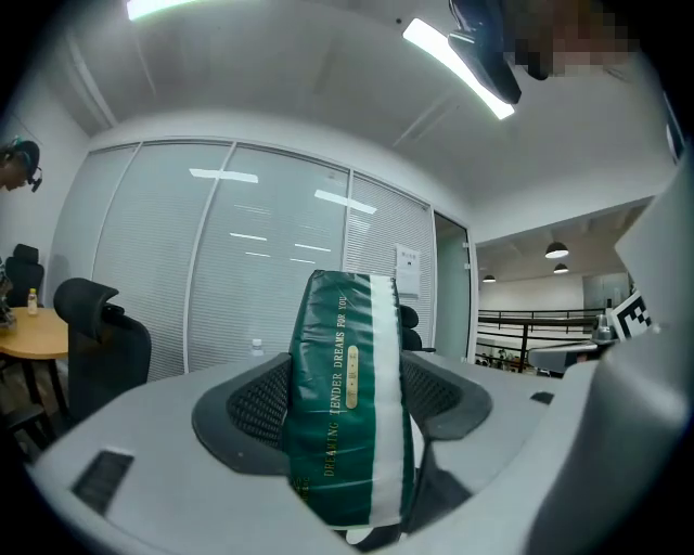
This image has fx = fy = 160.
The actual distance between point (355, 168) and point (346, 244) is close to 0.81 metres.
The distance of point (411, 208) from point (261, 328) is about 1.85 metres.
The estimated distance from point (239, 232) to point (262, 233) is 0.17 metres.
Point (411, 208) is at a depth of 1.68 metres.
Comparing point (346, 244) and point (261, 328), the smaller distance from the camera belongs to point (261, 328).
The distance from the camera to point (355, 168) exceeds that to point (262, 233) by 0.35 metres.
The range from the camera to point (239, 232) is 1.02 metres.
